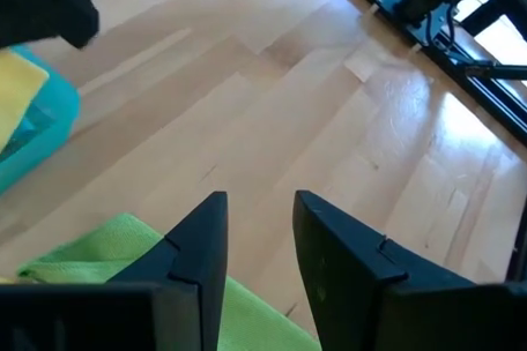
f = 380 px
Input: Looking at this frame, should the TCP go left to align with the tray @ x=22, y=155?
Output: Yes.
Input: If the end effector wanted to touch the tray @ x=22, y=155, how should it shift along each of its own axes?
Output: 18.0 centimetres left, 6.0 centimetres down, 19.9 centimetres forward.
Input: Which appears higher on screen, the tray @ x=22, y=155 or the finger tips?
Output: The tray @ x=22, y=155.
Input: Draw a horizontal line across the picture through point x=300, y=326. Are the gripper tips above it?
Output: Yes.
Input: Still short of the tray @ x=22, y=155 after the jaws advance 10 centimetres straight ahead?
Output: Yes.
